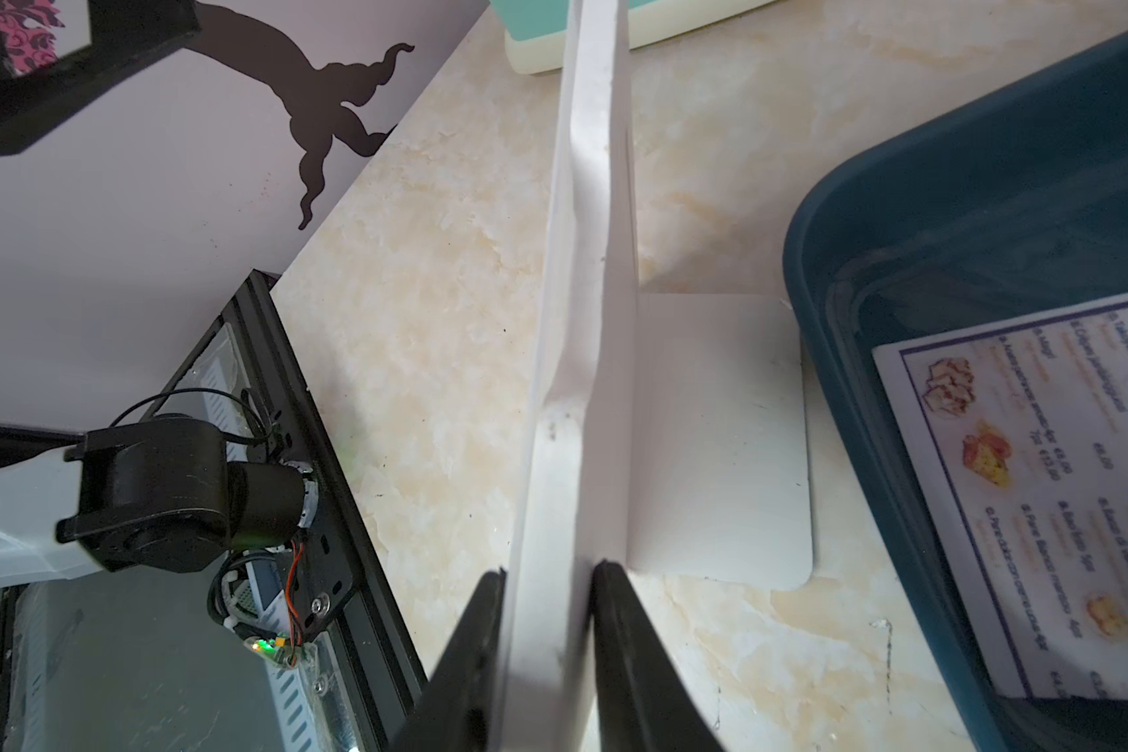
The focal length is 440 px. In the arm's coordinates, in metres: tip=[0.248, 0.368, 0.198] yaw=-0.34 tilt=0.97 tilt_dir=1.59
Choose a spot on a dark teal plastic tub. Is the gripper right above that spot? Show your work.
Dark teal plastic tub: at (1033, 204)
Where the gripper would land: (703, 570)
Error right in the image ≈ 0.179 m
Error up in the image ≈ 0.154 m
Image right, in the arm's axes = (cos(yaw), sin(yaw)) = (cos(-0.34), sin(-0.34)) = (0.943, -0.333)
Image up, in the arm's axes = (-sin(yaw), cos(yaw)) = (0.333, 0.943)
Move = error right · image right + error up · image up = 0.179 · (0.943, -0.333) + 0.154 · (0.333, 0.943) = (0.220, 0.086) m
Goal = tip + move = (0.248, 0.368) + (0.220, 0.086) = (0.468, 0.454) m
Distance to move = √(0.220² + 0.086²) = 0.236 m
Lined up (within 0.02 m)? 0.236 ≥ 0.02, so no
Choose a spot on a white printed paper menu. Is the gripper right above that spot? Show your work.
White printed paper menu: at (1046, 408)
Where the gripper would land: (703, 570)
Error right in the image ≈ 0.156 m
Error up in the image ≈ 0.063 m
Image right, in the arm's axes = (cos(yaw), sin(yaw)) = (cos(-0.34), sin(-0.34)) = (0.943, -0.333)
Image up, in the arm's axes = (-sin(yaw), cos(yaw)) = (0.333, 0.943)
Move = error right · image right + error up · image up = 0.156 · (0.943, -0.333) + 0.063 · (0.333, 0.943) = (0.168, 0.007) m
Goal = tip + move = (0.248, 0.368) + (0.168, 0.007) = (0.416, 0.375) m
Distance to move = √(0.168² + 0.007²) = 0.168 m
Lined up (within 0.02 m)? 0.168 ≥ 0.02, so no
